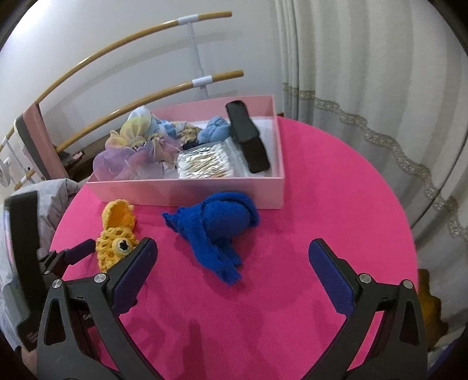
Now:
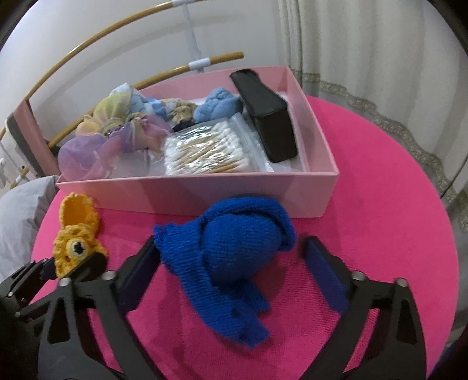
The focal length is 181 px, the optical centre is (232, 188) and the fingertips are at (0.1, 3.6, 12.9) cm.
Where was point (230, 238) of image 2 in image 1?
[218, 213]
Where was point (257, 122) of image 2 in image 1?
[240, 145]
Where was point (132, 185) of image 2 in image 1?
[156, 185]
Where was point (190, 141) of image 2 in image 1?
[195, 158]
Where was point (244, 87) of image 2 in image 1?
[234, 117]
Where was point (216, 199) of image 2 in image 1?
[211, 194]
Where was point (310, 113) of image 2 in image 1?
[278, 138]
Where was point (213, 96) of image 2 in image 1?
[212, 123]
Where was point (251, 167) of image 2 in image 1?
[235, 175]
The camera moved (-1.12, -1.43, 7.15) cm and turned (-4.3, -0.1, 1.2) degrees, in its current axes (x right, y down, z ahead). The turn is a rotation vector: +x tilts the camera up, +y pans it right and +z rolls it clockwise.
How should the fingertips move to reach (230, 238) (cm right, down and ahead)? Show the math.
Same point in image 1: (218, 213)
Lens distortion: small
Without the rotation = (218, 213) rotated by (4.3, 0.1, -1.2) degrees = (219, 200)
Parallax in y = 200 - 238 = -38 px
Pixels from centre = 200 - 188 = 12 px
Depth = (focal length × move down - pixels from centre × move ahead) / parallax = (181 × (-1.43) - 12 × 7.15) / (-38) = (-258.83 - 85.8) / (-38) = -344.63 / (-38) = 9.1 cm
Right of the camera = (x - centre x) × depth / focal length = (230 - 232) × 9.1 / 181 = -0.1 cm
Down from the camera = (y - centre y) × depth / focal length = (238 - 188) × 9.1 / 181 = 2.5 cm
Offset = (right, down, depth) - fingertips = (-0.1, 2.5, 9.1) - (0.1, 3.6, 12.9) = (-0.2, -1.1, -3.8) cm
Is that point where the fingertips would close? no
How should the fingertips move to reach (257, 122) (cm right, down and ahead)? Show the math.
Same point in image 1: (240, 145)
Lens distortion: small
Without the rotation = (240, 145) rotated by (4.3, 0.1, -1.2) degrees = (239, 130)
Parallax in x = 239 - 257 = -18 px
Pixels from centre = 239 - 232 = 7 px
Depth = (focal length × move right - pixels from centre × move ahead) / parallax = (181 × (-1.12) - 7 × 7.15) / (-18) = (-202.72 - 50.05) / (-18) = -252.77 / (-18) = 14.0 cm
Right of the camera ≈ 2.1 cm
Down from the camera ≈ -5.4 cm
Offset = (right, down, depth) - fingertips = (2.1, -5.4, 14.0) - (0.1, 3.6, 12.9) = (2.0, -9.0, 1.1) cm
Is that point where the fingertips would close? no
